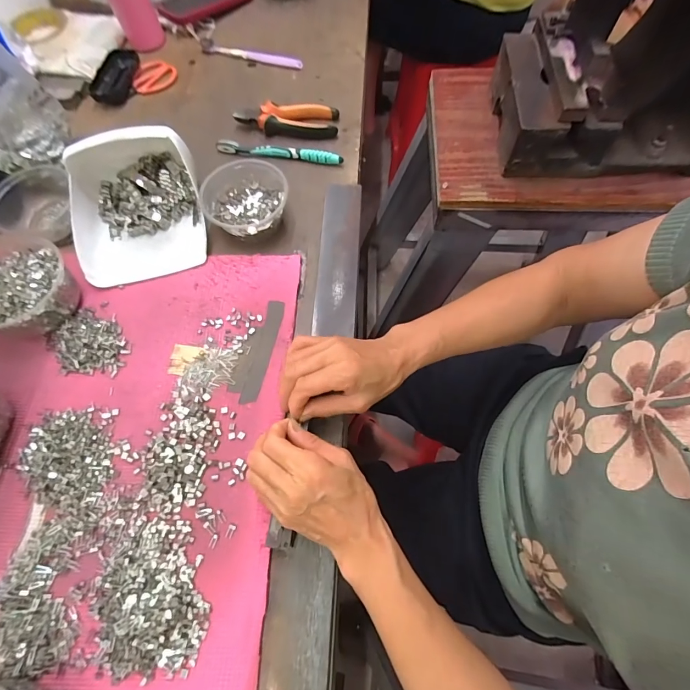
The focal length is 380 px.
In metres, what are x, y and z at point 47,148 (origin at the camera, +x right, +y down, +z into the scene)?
(-0.398, -0.262, 0.509)

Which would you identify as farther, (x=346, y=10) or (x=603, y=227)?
(x=346, y=10)

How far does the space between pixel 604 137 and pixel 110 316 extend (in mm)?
670

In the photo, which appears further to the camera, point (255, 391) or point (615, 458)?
point (255, 391)

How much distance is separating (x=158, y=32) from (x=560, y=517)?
35.51 inches

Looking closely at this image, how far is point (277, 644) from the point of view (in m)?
0.330

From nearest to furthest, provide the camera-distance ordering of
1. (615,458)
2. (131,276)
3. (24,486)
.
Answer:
(615,458)
(24,486)
(131,276)

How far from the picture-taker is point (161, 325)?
44.4cm

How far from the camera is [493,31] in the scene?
1.019 m

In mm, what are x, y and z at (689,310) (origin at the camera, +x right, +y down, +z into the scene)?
(223, -22, 247)

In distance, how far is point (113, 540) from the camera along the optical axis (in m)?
0.354

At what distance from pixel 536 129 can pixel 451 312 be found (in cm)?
29.9

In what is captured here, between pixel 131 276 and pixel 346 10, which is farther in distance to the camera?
pixel 346 10

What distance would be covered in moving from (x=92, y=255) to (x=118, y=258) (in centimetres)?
2.9

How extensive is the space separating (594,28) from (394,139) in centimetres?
96.8

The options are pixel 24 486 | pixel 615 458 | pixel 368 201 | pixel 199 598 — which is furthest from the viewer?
pixel 368 201

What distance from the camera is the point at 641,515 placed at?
0.242 metres

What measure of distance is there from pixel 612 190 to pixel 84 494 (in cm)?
76.1

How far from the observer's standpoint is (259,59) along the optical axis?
63.6 cm

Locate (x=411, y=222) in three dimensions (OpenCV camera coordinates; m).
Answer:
(0.176, -0.326, 1.011)

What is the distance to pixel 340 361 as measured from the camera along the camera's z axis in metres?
0.336

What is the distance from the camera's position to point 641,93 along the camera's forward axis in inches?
19.01

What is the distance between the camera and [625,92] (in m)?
0.490
